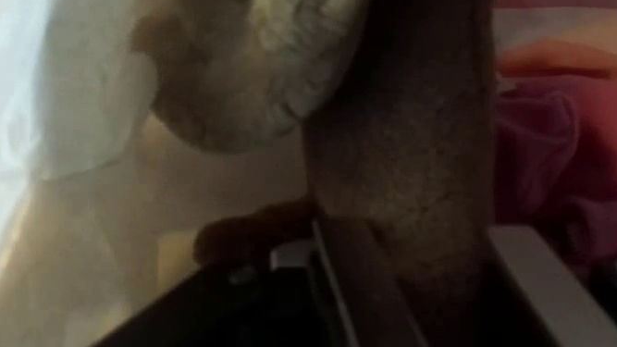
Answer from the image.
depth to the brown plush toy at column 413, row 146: 12.3 cm
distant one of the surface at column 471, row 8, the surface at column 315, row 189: the surface at column 315, row 189
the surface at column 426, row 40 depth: 11.7 cm
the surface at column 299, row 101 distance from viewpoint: 12.0 cm
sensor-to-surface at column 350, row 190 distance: 13.0 cm
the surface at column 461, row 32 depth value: 11.7 cm
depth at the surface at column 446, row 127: 12.2 cm
